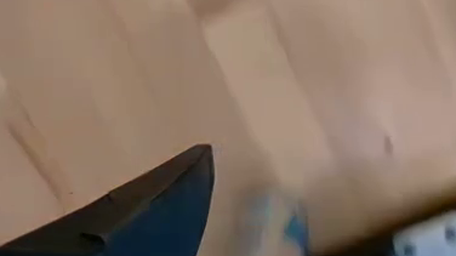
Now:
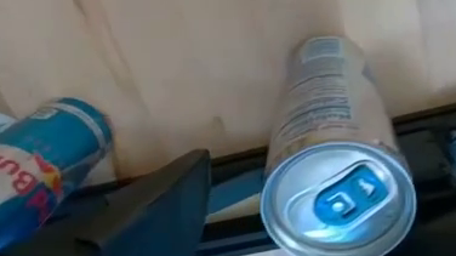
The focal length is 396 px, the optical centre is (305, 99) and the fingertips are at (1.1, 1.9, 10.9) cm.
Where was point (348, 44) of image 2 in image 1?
[278, 193]
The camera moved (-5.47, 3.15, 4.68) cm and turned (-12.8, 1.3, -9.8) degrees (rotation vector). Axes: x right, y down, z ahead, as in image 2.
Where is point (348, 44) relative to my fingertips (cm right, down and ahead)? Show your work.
Match in image 1: (278, 193)
Lens distortion: small
With the camera's turn undone = (278, 193) rotated by (12.8, -1.3, 9.8) degrees = (262, 97)
Disparity in x = 262 − 348 = -86 px
Pixels from centre = 262 − 305 = -43 px
Depth = (focal length × move right − pixels from centre × move ahead) ÷ disparity = (396 × (-5.47) − (-43) × 4.68) ÷ (-86) = (-2166.12 − (-201.24)) ÷ (-86) = -1964.88 ÷ (-86) = 22.8 cm
Right of the camera = (x − centre x) × depth ÷ focal length = (348 − 305) × 22.8 ÷ 396 = 2.5 cm
Down from the camera = (y − centre y) × depth ÷ focal length = (44 − 99) × 22.8 ÷ 396 = -3.2 cm
Offset = (right, down, depth) − fingertips = (2.5, -3.2, 22.8) − (1.1, 1.9, 10.9) = (1.4, -5.1, 11.9) cm
Between the fingers? no
